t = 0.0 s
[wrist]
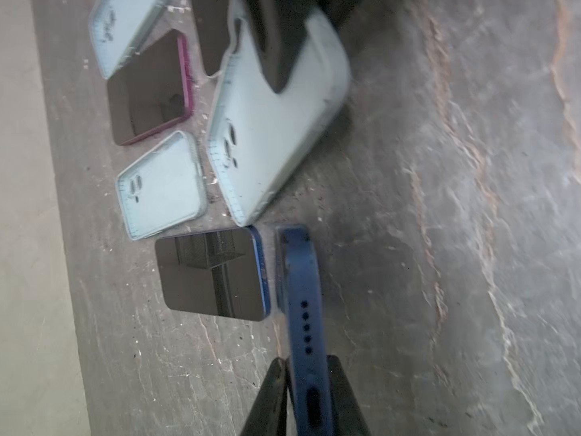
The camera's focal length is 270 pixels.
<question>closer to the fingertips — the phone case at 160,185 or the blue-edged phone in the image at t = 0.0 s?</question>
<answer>The blue-edged phone</answer>
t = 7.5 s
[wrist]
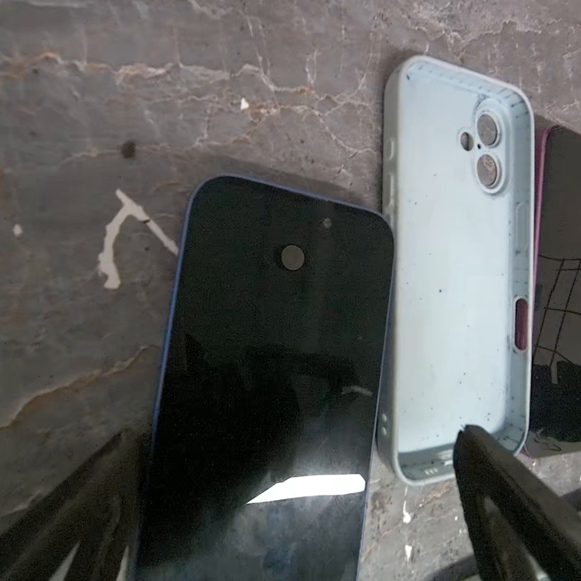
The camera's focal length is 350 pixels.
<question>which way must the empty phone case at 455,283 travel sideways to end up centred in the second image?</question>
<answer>Left</answer>
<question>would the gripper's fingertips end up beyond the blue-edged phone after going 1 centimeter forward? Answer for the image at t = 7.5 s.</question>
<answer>No</answer>
